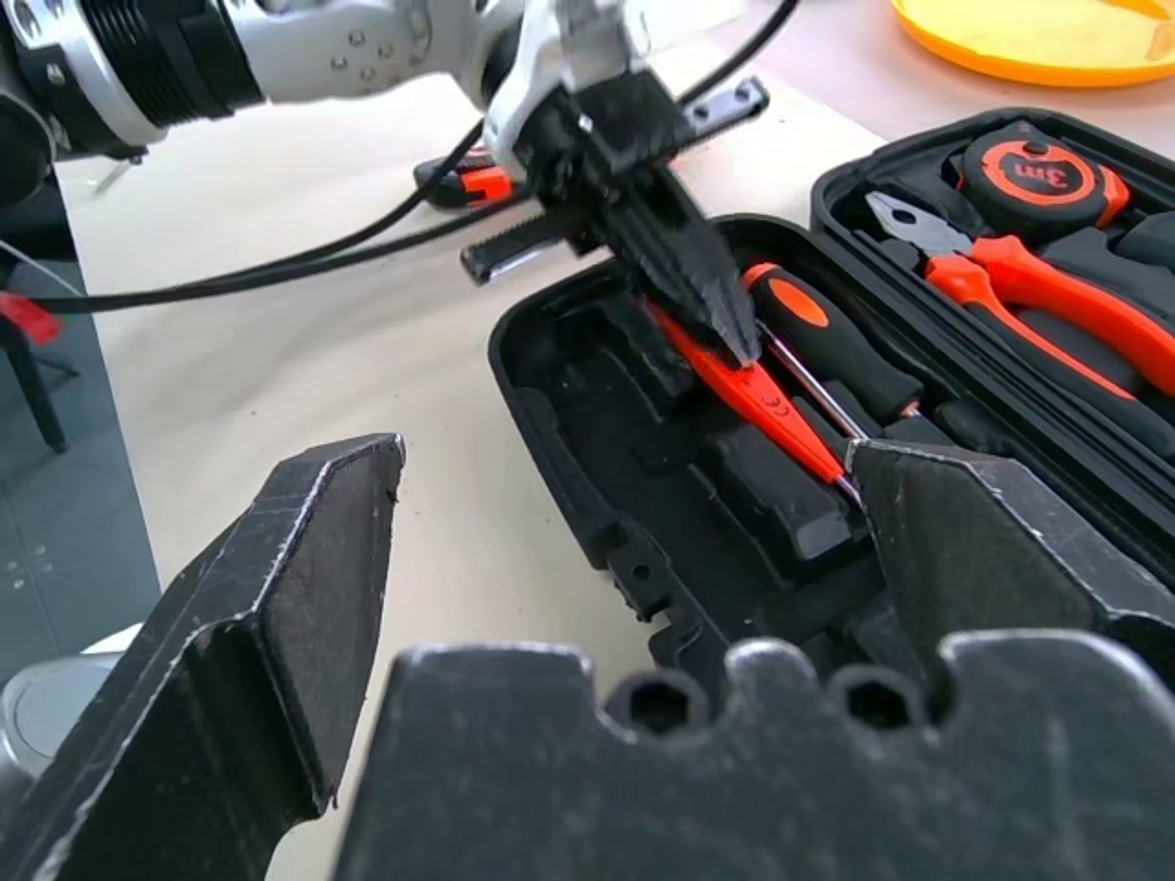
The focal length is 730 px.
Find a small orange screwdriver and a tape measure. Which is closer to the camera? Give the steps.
Small orange screwdriver: at (748, 390), depth ≈ 24.8 cm
Tape measure: at (1038, 191), depth ≈ 29.5 cm
Comparison: 24.8 < 29.5
Closer to the camera: small orange screwdriver
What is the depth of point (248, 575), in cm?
6.1
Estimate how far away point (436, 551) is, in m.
0.248
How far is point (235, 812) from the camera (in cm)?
6.0
